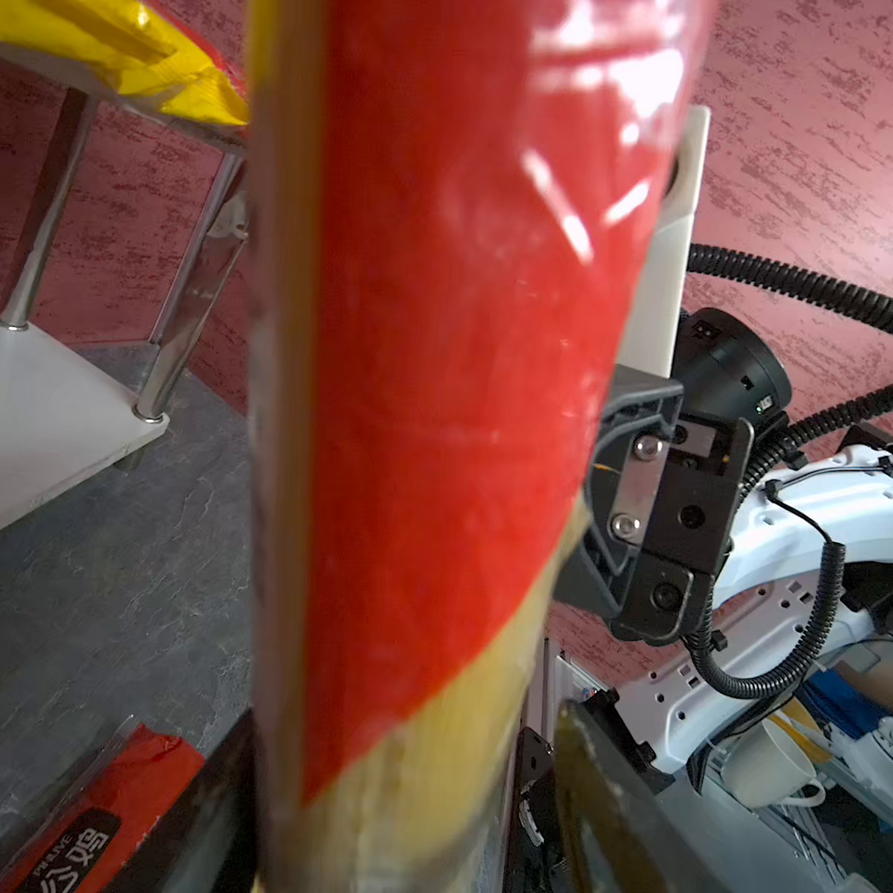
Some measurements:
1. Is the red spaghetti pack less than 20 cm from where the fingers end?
No
